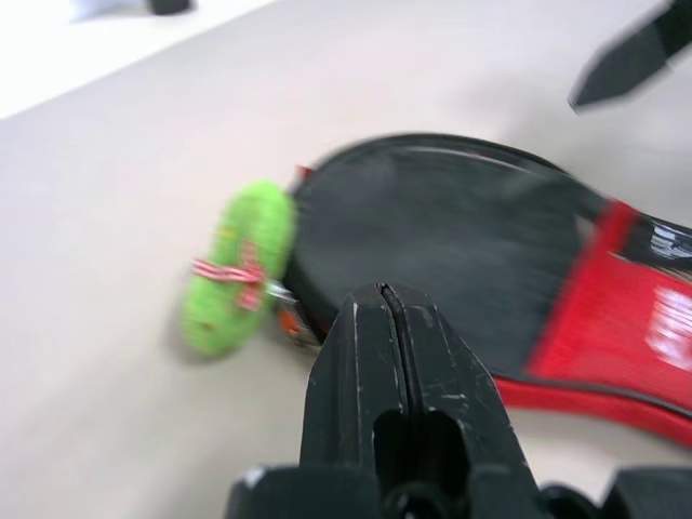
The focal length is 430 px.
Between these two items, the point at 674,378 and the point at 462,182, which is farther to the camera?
the point at 462,182

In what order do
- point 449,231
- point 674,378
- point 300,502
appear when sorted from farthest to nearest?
point 449,231, point 674,378, point 300,502

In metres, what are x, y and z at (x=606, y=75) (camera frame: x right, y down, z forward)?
(0.127, -0.091, 0.208)

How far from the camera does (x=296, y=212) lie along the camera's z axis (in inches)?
8.15

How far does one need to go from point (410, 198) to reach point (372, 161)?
0.114 ft

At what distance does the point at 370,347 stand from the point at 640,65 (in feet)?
0.738

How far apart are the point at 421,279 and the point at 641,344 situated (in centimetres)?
8.3

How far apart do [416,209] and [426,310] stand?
138mm

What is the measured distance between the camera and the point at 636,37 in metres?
0.203

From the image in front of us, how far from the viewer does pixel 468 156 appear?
252 mm

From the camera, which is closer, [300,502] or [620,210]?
[300,502]

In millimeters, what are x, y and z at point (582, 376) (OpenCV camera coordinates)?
(81, 40, 146)

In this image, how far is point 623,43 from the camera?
0.204 m

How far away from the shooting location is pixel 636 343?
0.153m

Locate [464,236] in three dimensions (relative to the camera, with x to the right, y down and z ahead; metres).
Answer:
(0.054, -0.011, 0.197)

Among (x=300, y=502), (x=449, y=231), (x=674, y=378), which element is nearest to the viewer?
(x=300, y=502)

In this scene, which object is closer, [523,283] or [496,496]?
[496,496]

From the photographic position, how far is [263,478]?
49 millimetres

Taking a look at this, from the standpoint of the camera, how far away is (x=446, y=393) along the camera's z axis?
0.204 ft

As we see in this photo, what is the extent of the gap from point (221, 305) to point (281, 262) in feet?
0.097

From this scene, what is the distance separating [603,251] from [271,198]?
0.146 meters

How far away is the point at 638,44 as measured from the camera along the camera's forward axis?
0.669 ft

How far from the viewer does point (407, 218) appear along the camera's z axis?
8.00 inches
